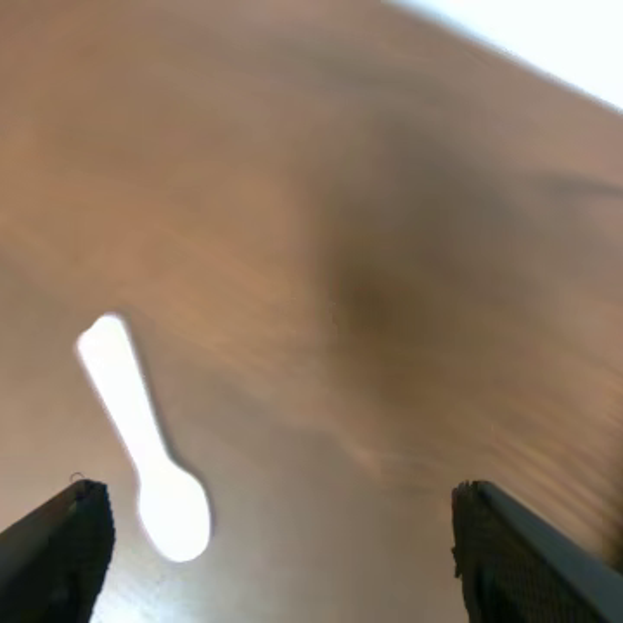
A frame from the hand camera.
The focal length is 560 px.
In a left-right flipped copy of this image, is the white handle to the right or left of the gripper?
right
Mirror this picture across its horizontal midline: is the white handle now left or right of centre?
left
